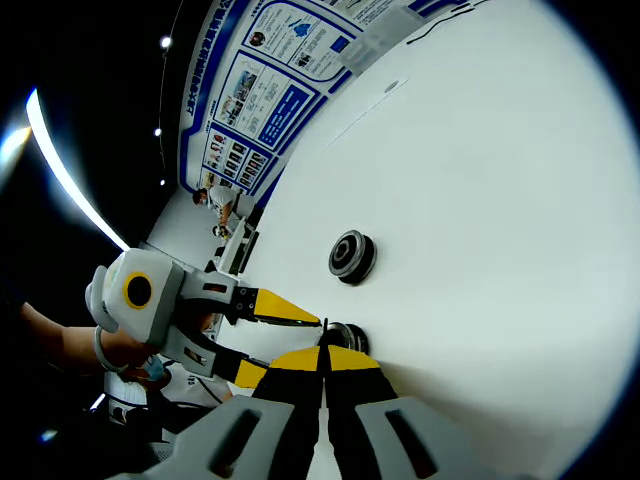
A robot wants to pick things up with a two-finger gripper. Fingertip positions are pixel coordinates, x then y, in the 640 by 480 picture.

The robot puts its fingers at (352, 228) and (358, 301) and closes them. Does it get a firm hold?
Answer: Yes

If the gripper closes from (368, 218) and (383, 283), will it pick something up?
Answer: No

